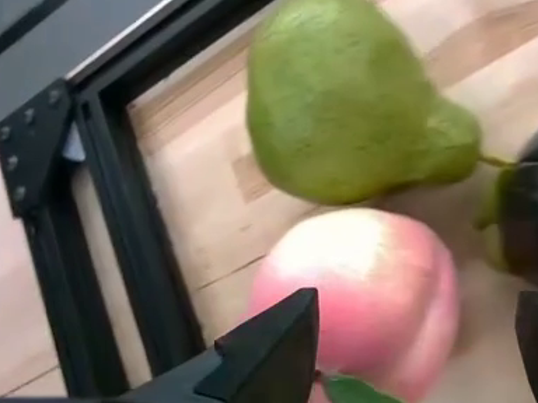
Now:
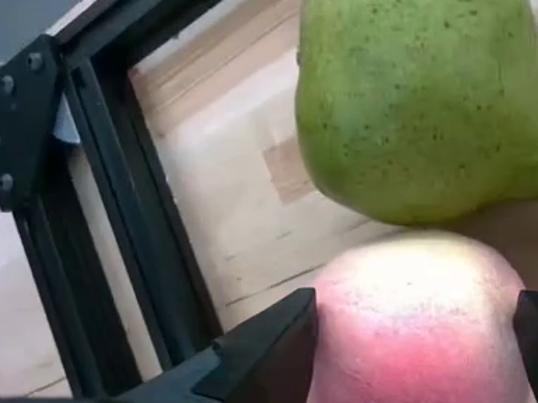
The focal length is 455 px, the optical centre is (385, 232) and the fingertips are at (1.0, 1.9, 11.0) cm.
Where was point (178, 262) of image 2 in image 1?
[160, 257]
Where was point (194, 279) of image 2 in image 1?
[172, 270]
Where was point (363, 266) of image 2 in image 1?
[297, 235]
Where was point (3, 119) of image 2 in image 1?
[22, 143]
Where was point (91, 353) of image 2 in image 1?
[85, 347]
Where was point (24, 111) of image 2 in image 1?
[40, 136]
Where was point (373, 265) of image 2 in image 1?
[304, 232]
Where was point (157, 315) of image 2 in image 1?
[142, 306]
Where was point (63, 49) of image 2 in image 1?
[75, 89]
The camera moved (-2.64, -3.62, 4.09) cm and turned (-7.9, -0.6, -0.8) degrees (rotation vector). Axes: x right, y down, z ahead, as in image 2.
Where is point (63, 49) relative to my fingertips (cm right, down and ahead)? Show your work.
In image 1: (75, 89)
Lens distortion: small
With the camera's turn undone = (75, 89) rotated by (7.9, 0.6, 0.8) degrees = (67, 13)
Disparity in y = 13 − 49 = -36 px
Pixels from centre = 13 − 232 = -219 px
Depth = (focal length × move down − pixels from centre × move ahead) ÷ disparity = (455 × (-3.62) − (-219) × 4.09) ÷ (-36) = (-1647.1 − (-895.71)) ÷ (-36) = -751.39 ÷ (-36) = 20.9 cm
Right of the camera ≈ -15.0 cm
Down from the camera ≈ -8.5 cm
From the fingertips = (right, down, depth) − fingertips = (-15.0, -8.5, 20.9) − (1.0, 1.9, 11.0) = (-16.0, -10.4, 9.9) cm
Would the fingertips close on that exact spot? no
